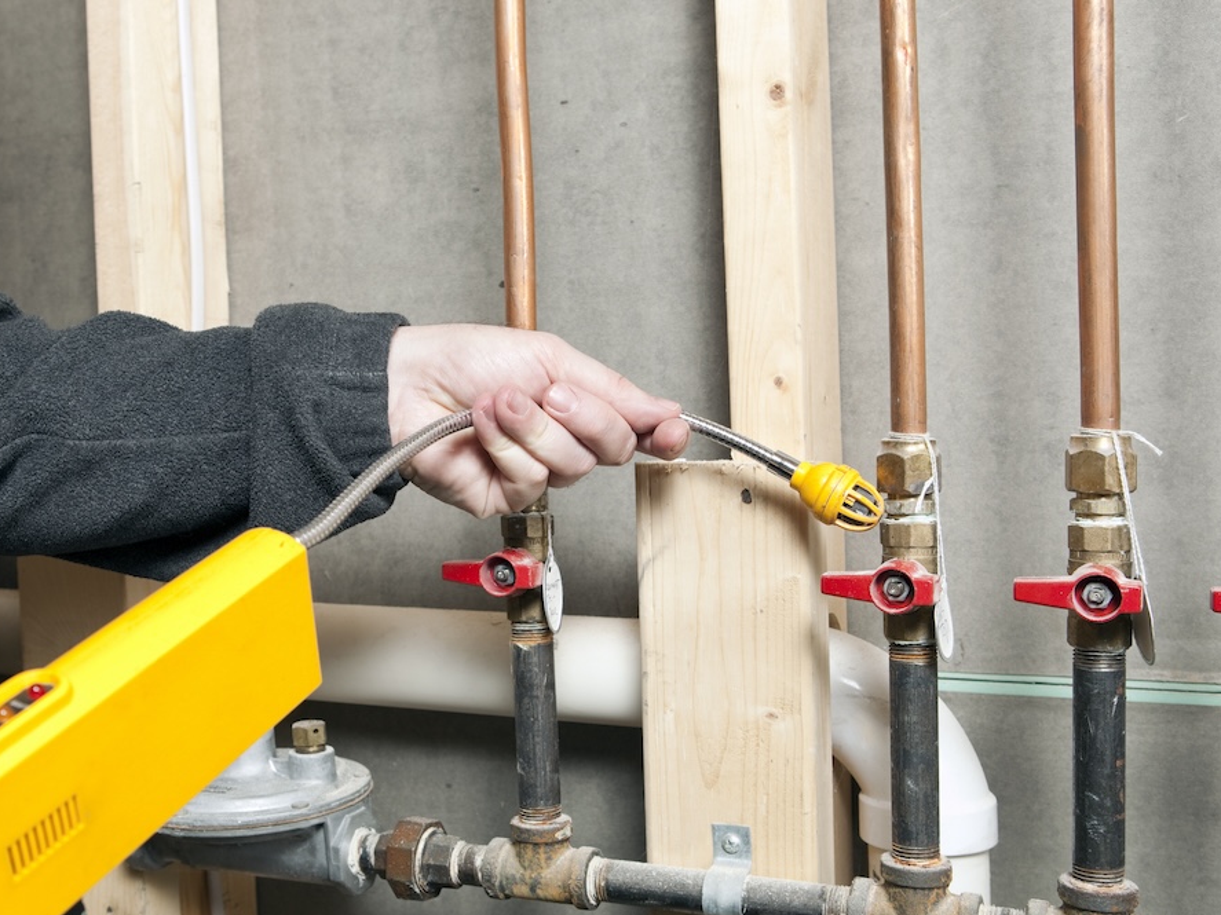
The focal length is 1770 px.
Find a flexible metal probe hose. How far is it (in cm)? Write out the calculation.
Pixel: (808, 479)
Endpoints: (293, 534), (873, 489)
Apparent size = √((873 − 293)² + (534 − 489)²) = 582 px
Real size ≈ 31.7 cm
Distance from the camera = focal length × real size / apparent size = 1770 × 31.7 / 582 = 96.4 cm
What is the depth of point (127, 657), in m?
0.783
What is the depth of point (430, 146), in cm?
126.7
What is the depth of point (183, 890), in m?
1.326
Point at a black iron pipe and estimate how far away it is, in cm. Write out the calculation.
Pixel: (691, 895)
Endpoints: (592, 875), (847, 908)
Apparent size = √((847 − 592)² + (908 − 875)²) = 257 px
Real size ≈ 15.3 cm
Distance from the camera = focal length × real size / apparent size = 1770 × 15.3 / 257 = 105.4 cm
